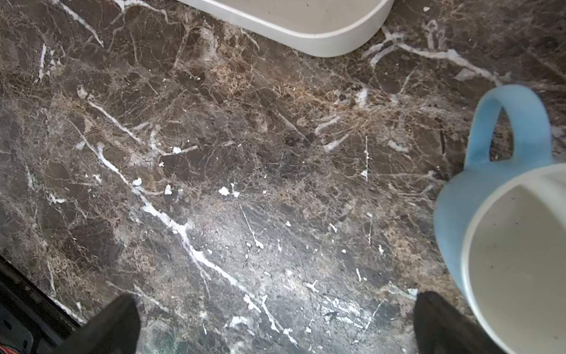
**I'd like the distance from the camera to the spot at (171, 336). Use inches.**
12.2 in

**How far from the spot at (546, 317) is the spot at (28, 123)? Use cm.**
49.2 cm

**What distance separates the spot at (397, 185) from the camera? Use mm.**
232 mm

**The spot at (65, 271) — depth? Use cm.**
34.4 cm

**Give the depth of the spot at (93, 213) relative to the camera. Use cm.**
32.3 cm

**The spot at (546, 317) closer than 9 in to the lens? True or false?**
true

